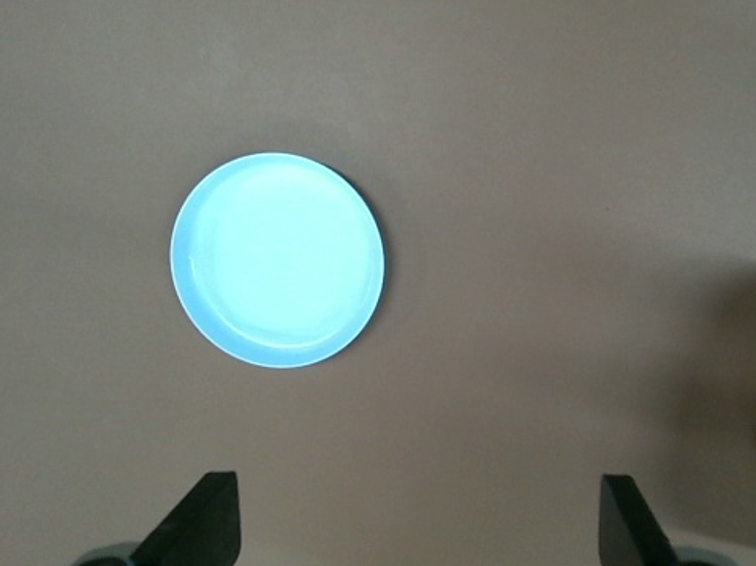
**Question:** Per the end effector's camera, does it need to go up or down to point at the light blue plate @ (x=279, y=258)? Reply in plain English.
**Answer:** It has to go up to point at the light blue plate @ (x=279, y=258).

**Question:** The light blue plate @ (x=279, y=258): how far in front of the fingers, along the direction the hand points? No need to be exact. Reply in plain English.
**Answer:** 38cm from the fingertips.

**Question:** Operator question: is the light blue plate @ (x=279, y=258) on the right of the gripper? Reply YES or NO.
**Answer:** NO.

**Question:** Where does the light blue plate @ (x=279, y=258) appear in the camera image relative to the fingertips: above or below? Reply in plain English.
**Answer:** The light blue plate @ (x=279, y=258) appears above the fingertips in the camera image.

